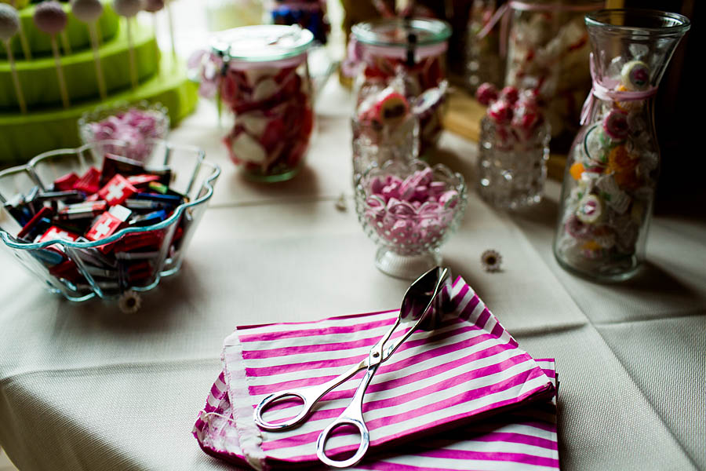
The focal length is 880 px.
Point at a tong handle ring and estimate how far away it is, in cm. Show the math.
Pixel: (280, 396)
Endpoints: (255, 420), (318, 396)
Apparent size = sqrt((318 - 255)^2 + (420 - 396)^2) = 67 px
Real size ≈ 4.4 cm
Distance = focal length * real size / apparent size = 880 * 4.4 / 67 = 57.8 cm
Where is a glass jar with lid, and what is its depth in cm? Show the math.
Pixel: (266, 98)
Endpoints: (256, 26), (275, 180)
Apparent size = sqrt((275 - 256)^2 + (180 - 26)^2) = 155 px
Real size ≈ 15.6 cm
Distance = focal length * real size / apparent size = 880 * 15.6 / 155 = 88.6 cm
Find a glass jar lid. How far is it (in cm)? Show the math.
Pixel: (262, 42)
Endpoints: (211, 45), (313, 40)
Apparent size = sqrt((313 - 211)^2 + (45 - 40)^2) = 102 px
Real size ≈ 10.2 cm
Distance = focal length * real size / apparent size = 880 * 10.2 / 102 = 88.0 cm
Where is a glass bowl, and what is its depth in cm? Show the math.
Pixel: (409, 213)
Endpoints: (398, 276), (419, 160)
Apparent size = sqrt((419 - 398)^2 + (276 - 160)^2) = 118 px
Real size ≈ 9.8 cm
Distance = focal length * real size / apparent size = 880 * 9.8 / 118 = 73.1 cm
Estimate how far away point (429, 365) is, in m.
0.618
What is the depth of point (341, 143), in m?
1.030
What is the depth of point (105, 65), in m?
0.989
